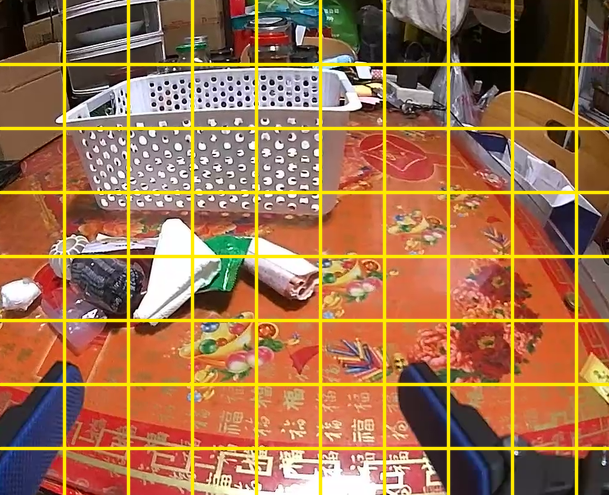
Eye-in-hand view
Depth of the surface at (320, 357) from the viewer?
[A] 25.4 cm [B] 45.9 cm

A

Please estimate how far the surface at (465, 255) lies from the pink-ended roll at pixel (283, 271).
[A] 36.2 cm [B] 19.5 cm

B

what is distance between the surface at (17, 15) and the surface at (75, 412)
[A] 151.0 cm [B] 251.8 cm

A

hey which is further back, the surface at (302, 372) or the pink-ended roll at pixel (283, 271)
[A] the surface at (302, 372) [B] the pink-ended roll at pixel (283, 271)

B

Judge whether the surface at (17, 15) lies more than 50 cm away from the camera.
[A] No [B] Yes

B

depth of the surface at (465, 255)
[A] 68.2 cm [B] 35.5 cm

B

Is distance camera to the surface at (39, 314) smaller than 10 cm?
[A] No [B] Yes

A

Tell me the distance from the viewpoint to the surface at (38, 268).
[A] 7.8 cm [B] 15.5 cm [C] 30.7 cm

C

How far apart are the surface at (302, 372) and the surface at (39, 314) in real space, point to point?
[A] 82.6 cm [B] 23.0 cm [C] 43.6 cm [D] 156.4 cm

B

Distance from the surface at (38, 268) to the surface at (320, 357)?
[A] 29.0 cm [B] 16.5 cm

A

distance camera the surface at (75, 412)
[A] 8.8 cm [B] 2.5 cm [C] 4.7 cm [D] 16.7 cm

A

